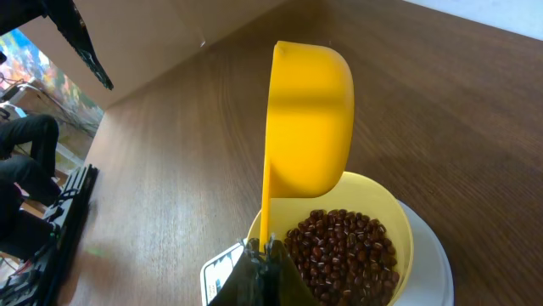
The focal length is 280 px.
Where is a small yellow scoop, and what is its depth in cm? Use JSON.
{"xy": [311, 96], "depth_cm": 9.6}
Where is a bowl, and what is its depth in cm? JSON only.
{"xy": [357, 195], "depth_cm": 22.5}
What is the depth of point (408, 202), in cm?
27.2
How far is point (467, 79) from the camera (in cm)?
34.3
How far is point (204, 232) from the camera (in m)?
0.359
